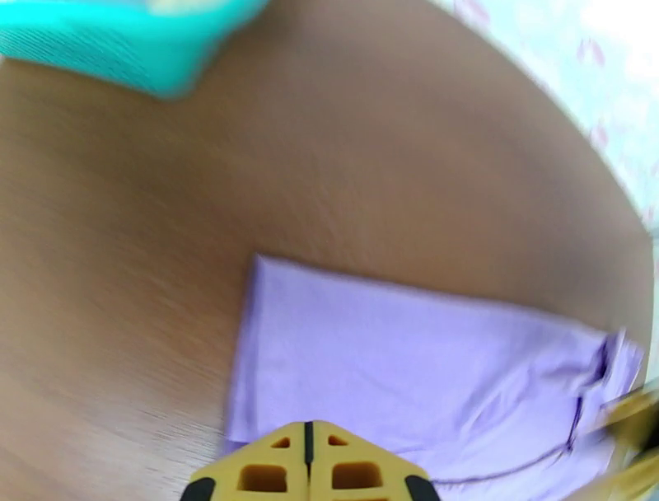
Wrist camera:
Q: Would the cloth at (483, 392) remain out ahead of the end effector after it moves 8 inches forward? Answer in JSON.
A: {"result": false}
Q: Measure the sideways offset of the cloth at (483, 392) from the jaws. Give it in inches. Answer in JSON. Positive means right.
A: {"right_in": 5.1}
